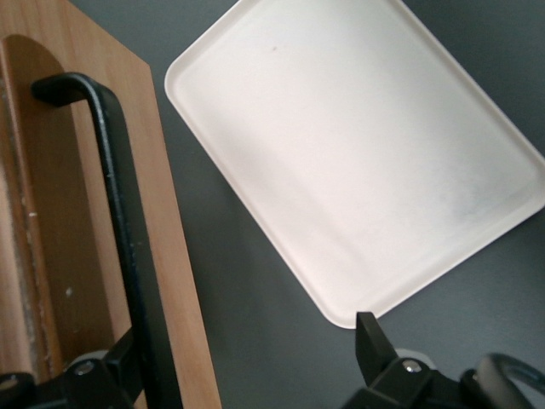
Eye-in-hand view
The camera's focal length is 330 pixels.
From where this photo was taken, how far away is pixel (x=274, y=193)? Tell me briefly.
Around 38.2 cm.
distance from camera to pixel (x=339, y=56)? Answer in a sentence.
It's about 36.6 cm away.
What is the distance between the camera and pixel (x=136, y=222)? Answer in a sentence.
The depth is 12.1 cm.
